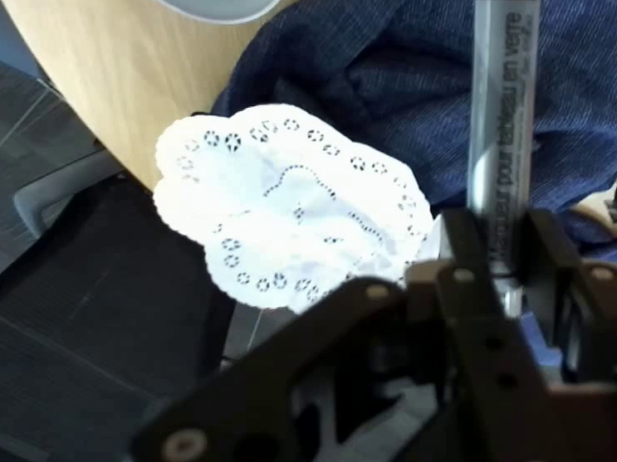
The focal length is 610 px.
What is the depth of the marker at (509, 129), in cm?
16.0
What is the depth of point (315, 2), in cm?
41.1
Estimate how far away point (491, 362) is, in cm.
9.3
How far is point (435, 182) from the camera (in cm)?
46.1
